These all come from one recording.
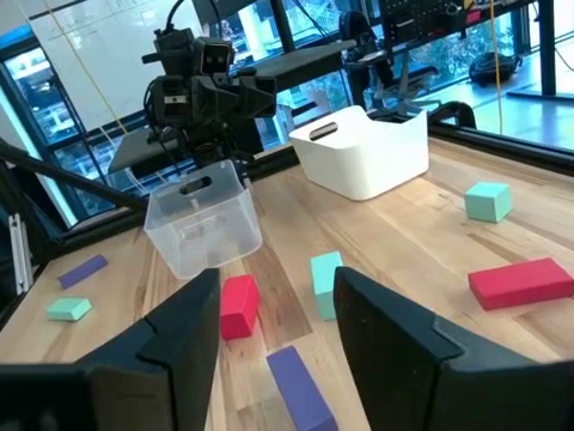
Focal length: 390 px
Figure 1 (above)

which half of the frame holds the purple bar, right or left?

left

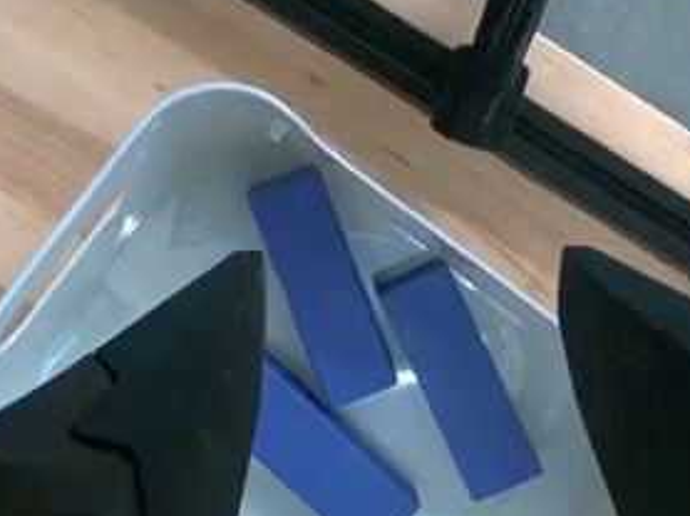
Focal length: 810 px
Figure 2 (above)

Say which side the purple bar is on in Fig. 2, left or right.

right

